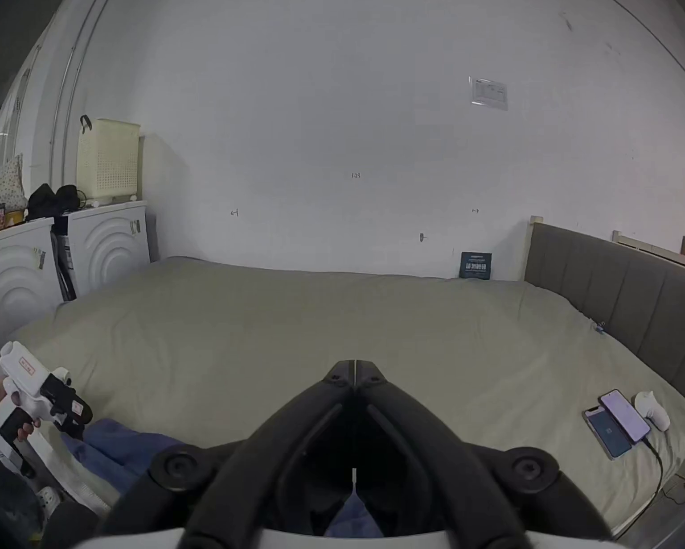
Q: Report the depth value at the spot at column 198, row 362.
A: Somewhere near 50.7 centimeters.
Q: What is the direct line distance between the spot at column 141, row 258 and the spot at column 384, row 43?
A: Estimated: 179.2 centimeters.
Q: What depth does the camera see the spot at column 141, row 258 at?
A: Somewhere near 119.2 centimeters.
